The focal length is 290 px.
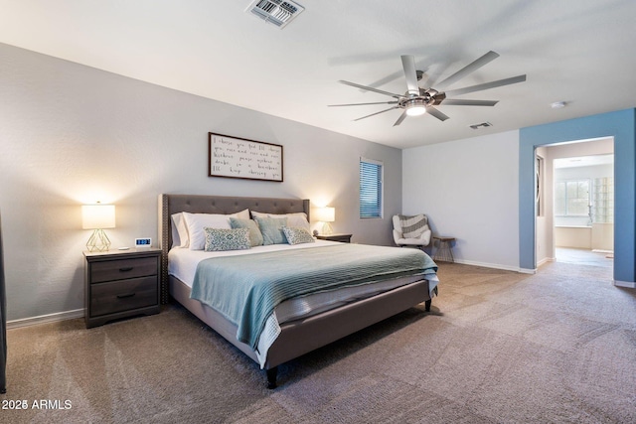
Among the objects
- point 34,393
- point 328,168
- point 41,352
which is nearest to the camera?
point 34,393

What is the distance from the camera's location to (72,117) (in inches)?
116

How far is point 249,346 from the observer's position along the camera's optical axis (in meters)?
1.89

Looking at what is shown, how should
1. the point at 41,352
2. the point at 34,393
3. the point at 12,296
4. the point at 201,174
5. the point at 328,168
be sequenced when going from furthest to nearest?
the point at 328,168 > the point at 201,174 > the point at 12,296 > the point at 41,352 > the point at 34,393

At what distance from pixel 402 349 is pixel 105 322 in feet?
8.99

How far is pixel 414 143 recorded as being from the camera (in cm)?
638

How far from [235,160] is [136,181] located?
125cm

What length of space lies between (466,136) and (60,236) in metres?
6.49

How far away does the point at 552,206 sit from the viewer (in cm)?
639

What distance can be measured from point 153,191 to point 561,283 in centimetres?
588

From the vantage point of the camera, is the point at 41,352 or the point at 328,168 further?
the point at 328,168

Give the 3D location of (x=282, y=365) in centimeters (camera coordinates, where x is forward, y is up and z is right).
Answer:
(209, -111, -25)

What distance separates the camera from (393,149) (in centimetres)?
677

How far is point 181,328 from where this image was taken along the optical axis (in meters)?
2.71

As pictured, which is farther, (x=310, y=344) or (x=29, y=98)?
(x=29, y=98)

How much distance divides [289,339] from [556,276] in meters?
5.12

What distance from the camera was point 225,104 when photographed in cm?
401

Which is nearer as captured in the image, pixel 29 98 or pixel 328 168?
pixel 29 98

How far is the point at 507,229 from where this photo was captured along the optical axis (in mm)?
5445

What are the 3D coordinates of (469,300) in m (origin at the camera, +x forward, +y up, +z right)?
(3.57, -1.09, 1.86)

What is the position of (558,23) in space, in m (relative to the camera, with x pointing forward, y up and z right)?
(2.28, 1.48, 1.89)

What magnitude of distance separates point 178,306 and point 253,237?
1134 millimetres

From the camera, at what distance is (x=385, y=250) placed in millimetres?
3152
